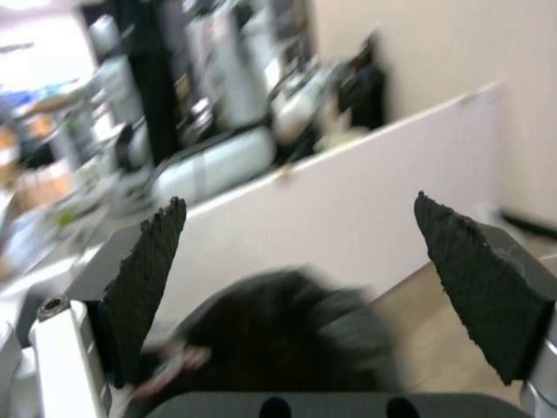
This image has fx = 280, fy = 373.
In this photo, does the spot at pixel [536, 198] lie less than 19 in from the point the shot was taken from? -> No
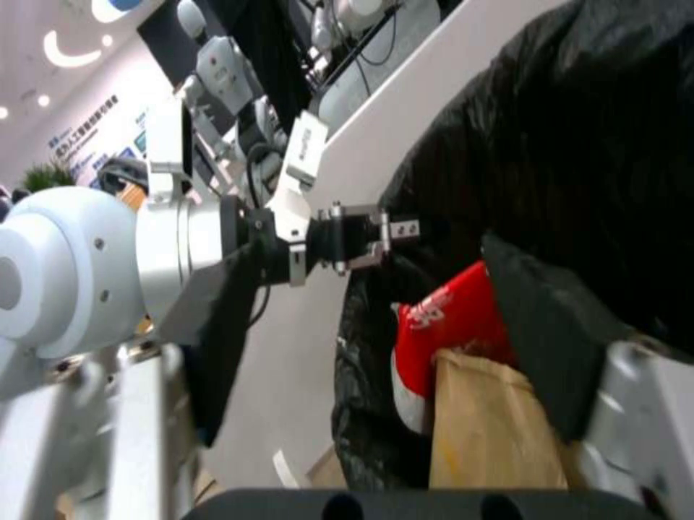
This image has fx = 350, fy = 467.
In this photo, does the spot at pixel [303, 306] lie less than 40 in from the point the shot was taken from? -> Yes
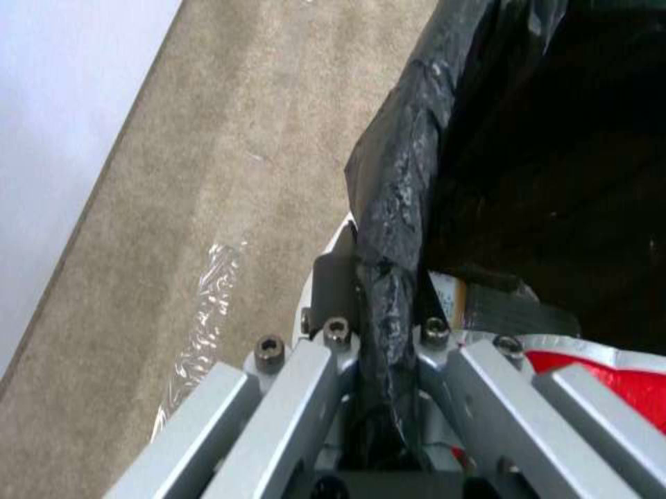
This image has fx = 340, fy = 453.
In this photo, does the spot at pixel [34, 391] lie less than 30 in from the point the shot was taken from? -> Yes
